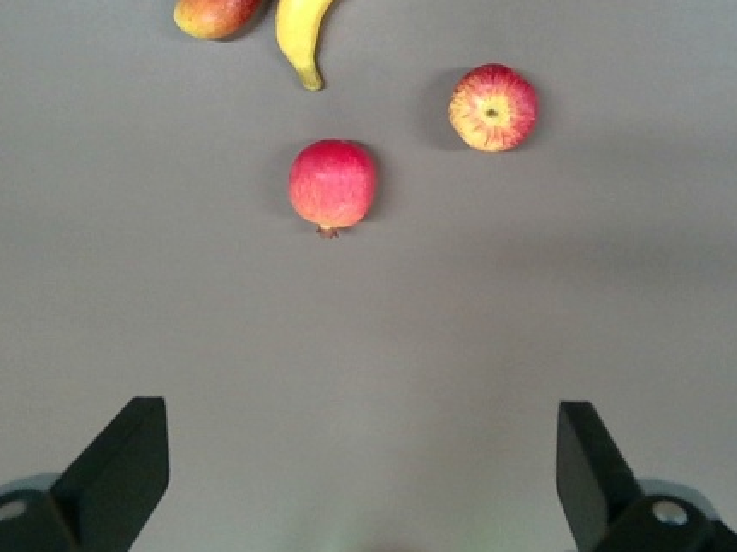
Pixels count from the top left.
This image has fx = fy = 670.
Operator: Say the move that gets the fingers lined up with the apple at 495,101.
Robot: 3.3 inches to the right, 3.8 inches up
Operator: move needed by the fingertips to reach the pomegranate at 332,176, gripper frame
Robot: 2.0 inches to the left, 1.3 inches up, 15.9 inches forward
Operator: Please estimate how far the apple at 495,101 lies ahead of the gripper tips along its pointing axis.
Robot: About 15.4 inches
